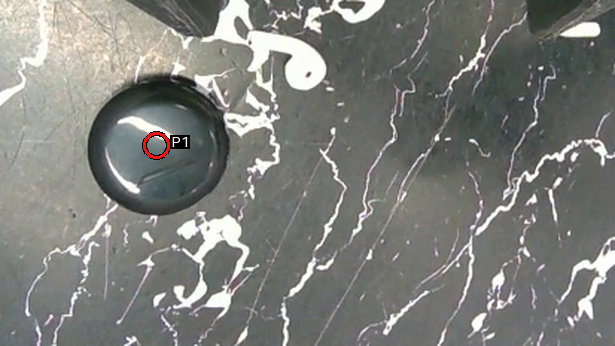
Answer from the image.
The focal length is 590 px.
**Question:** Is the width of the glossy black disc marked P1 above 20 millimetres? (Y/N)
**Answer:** Y

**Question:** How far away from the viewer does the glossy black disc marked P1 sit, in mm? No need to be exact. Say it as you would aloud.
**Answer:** Two hundred five millimetres

